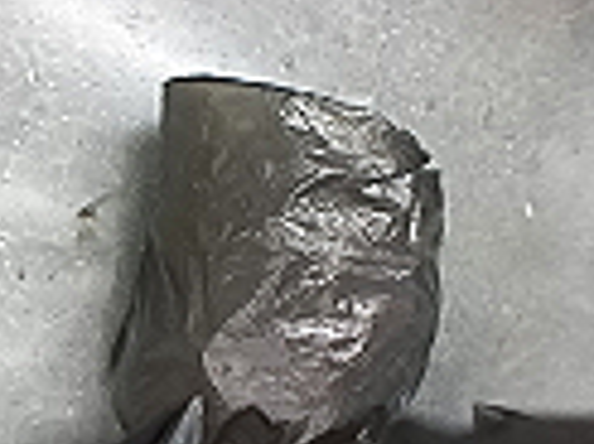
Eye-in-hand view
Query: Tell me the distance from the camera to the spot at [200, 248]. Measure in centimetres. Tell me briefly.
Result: Roughly 29.6 centimetres from the viewpoint.
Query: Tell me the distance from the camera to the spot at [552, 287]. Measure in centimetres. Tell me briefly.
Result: Looks like 82.8 centimetres.
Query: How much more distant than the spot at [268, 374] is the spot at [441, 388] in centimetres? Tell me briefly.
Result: About 37.5 centimetres.
